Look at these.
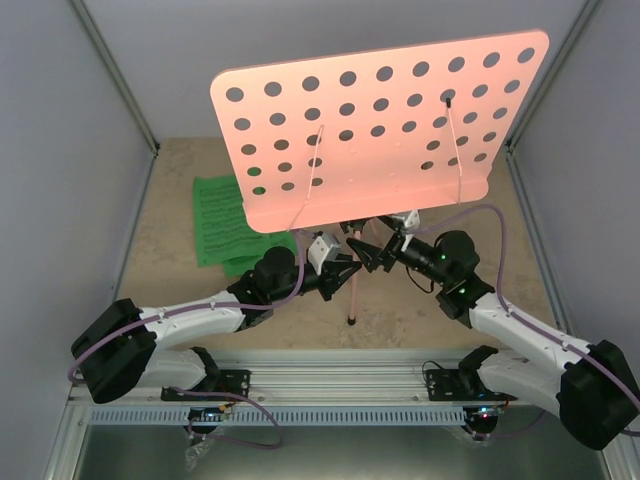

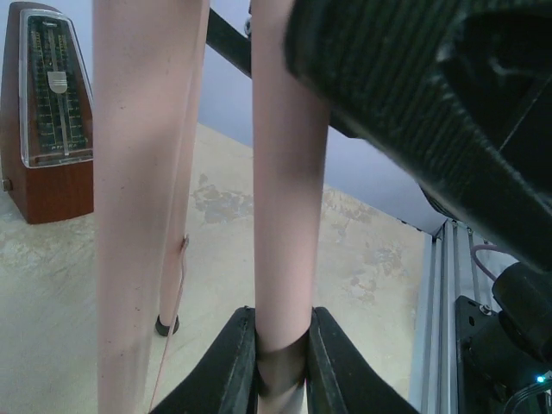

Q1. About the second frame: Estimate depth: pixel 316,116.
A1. 5.6cm

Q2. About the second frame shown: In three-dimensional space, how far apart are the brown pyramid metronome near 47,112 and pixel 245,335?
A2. 34.9cm

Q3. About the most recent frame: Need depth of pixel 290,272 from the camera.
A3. 6.8cm

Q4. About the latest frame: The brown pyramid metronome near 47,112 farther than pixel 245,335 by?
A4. 24.8cm

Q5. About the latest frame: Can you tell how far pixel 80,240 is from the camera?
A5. 35.4cm

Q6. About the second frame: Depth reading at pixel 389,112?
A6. 4.1cm

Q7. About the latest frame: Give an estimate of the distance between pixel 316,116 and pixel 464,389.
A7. 38.6cm

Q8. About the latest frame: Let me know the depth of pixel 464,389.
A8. 33.4cm

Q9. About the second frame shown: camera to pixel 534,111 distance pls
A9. 6.4cm

